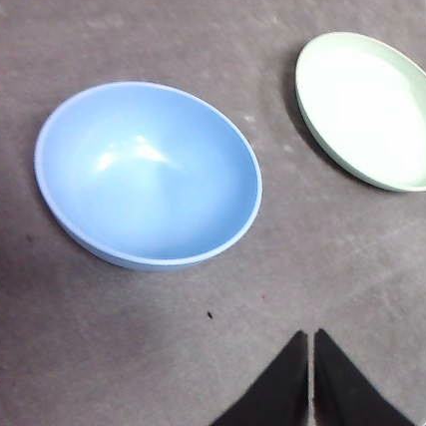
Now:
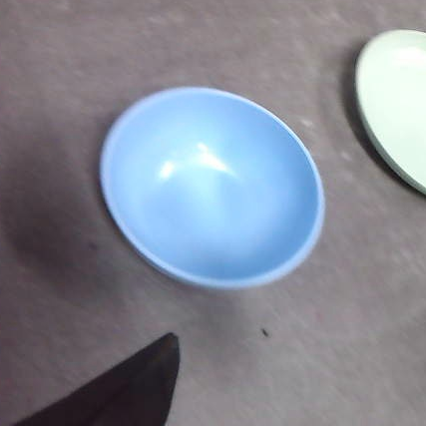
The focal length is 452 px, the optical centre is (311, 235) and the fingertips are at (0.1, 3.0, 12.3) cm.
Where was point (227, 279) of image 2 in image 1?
[168, 259]
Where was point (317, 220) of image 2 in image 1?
[257, 204]
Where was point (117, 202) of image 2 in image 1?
[51, 192]
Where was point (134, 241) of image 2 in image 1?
[70, 227]
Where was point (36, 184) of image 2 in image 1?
out of view
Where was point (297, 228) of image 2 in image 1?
[237, 211]
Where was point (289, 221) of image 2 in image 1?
[230, 207]
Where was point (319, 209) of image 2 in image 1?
[259, 193]
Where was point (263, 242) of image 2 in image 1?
[205, 227]
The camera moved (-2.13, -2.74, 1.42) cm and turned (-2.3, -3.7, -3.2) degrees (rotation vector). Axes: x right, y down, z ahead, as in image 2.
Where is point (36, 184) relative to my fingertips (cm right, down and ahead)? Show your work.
Same point in image 1: out of view, so can't triangulate
Depth by eye ≈ 29.1 cm
Right of the camera = (x − centre x) × depth ÷ focal length = (36 − 311) × 29.1 ÷ 452 = -17.7 cm
Down from the camera = (y − centre y) × depth ÷ focal length = (184 − 235) × 29.1 ÷ 452 = -3.3 cm
From the fingertips = (right, down, depth) − fingertips = (-17.7, -3.3, 29.1) − (0.1, 3.0, 12.3) = (-17.8, -6.3, 16.8) cm
Would closing now pinch that exact spot? no
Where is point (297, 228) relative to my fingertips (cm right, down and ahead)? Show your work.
Same point in image 1: (237, 211)
Lens distortion: small
Corrected for the turn = (237, 211) rotated by (2.3, 3.7, 3.2) degrees = (268, 190)
Shift in y = 190 − 228 = -38 px
Pixels from centre = 190 − 235 = -45 px
Depth = (focal length × move down − pixels from centre × move ahead) ÷ shift = (452 × (-2.74) − (-45) × 1.42) ÷ (-38) = (-1238.48 − (-63.9)) ÷ (-38) = -1174.58 ÷ (-38) = 30.9 cm
Right of the camera = (x − centre x) × depth ÷ focal length = (297 − 311) × 30.9 ÷ 452 = -1.0 cm
Down from the camera = (y − centre y) × depth ÷ focal length = (228 − 235) × 30.9 ÷ 452 = -0.5 cm
From the fingertips = (right, down, depth) − fingertips = (-1.0, -0.5, 30.9) − (0.1, 3.0, 12.3) = (-1.1, -3.5, 18.6) cm
Would closing now pinch that exact spot? no
